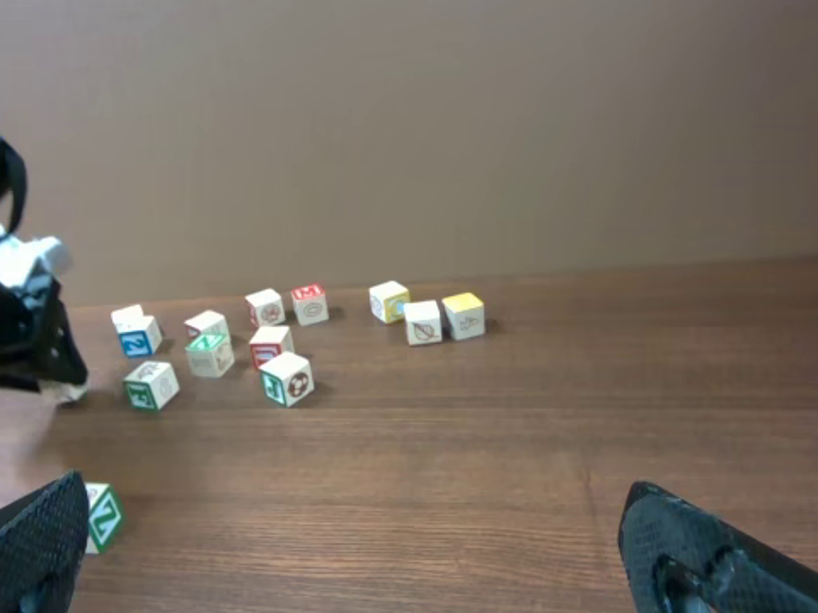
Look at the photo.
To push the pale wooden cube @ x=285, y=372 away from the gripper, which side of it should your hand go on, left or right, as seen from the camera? right
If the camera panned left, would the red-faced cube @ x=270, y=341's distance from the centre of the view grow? no
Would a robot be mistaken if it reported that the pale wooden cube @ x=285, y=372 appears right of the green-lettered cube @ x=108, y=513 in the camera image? no
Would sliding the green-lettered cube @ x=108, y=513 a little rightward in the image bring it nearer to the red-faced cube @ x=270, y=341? yes
